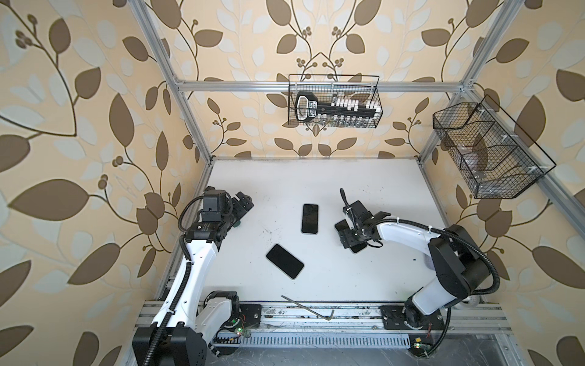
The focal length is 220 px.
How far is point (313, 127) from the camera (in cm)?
111.0
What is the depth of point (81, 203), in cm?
56.3
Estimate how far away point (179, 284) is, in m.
0.445
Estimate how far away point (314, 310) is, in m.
0.767
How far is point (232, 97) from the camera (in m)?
0.987
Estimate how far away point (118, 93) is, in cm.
67.2
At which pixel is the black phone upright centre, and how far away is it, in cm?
(310, 217), 98.7 cm
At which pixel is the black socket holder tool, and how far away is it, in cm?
(342, 112), 84.6 cm
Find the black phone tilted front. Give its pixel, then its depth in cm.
(287, 262), 86.9 cm
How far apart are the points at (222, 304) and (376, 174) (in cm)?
93.8
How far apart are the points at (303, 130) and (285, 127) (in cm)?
9.2
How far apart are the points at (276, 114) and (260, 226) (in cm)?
50.7
